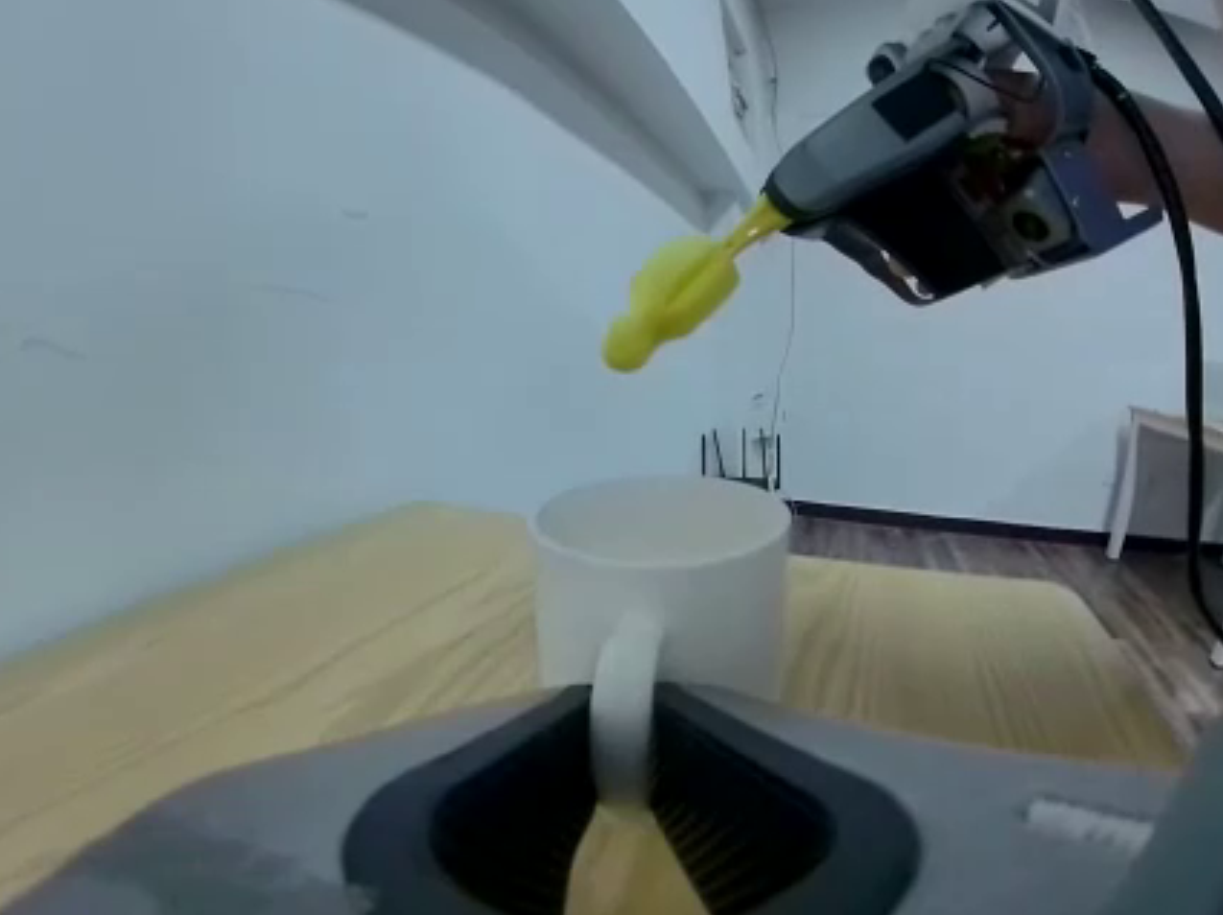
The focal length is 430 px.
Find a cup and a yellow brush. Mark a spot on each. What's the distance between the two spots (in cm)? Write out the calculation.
Cup: pixel (648, 620), depth ≈ 10.4 cm
Yellow brush: pixel (689, 277), depth ≈ 13.8 cm
Difference in the image plane ≈ 10.3 cm
Depth difference = 13.8 - 10.4 = 3.4 cm
Straight-line distance = √(difference in the image plane² + depth difference²) = √(10.3² + 3.4²) = 10.8 cm
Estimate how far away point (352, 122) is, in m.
0.348
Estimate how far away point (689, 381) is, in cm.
134.0
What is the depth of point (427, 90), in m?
0.415
